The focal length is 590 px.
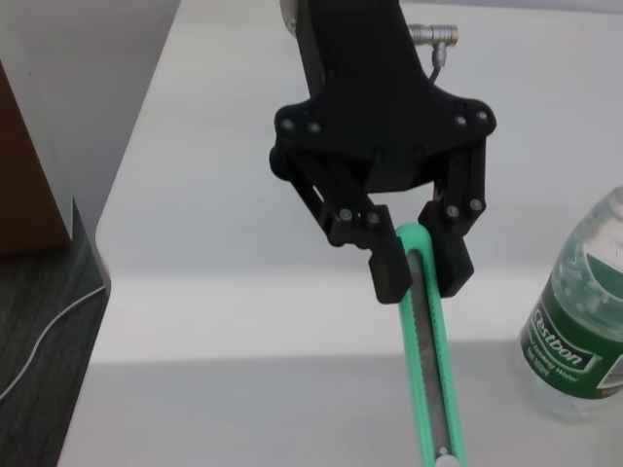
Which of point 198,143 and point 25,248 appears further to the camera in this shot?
point 25,248

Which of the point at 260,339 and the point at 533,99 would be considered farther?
the point at 533,99

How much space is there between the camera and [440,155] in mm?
222

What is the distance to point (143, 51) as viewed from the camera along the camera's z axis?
2.444 feet

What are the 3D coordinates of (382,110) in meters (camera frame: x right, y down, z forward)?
(0.024, -0.047, 0.222)

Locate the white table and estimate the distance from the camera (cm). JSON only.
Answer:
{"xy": [215, 224], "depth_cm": 43.3}

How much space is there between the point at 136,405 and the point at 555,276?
0.236 meters

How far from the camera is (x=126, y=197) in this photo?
44.8cm

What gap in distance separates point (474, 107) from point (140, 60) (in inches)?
24.43

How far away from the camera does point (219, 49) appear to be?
60.6 cm

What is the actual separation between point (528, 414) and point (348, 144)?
0.214 meters

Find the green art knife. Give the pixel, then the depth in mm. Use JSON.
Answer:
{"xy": [432, 377], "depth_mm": 213}

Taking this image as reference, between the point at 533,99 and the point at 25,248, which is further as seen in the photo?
the point at 25,248

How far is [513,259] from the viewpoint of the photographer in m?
0.423

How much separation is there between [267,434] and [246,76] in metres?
0.366

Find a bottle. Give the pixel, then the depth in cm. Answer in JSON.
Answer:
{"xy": [575, 326], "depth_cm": 29.0}

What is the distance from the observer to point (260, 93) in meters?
0.554

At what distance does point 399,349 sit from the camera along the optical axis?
1.197 ft

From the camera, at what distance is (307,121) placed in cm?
21.5

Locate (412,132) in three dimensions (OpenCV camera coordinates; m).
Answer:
(0.035, -0.038, 0.221)
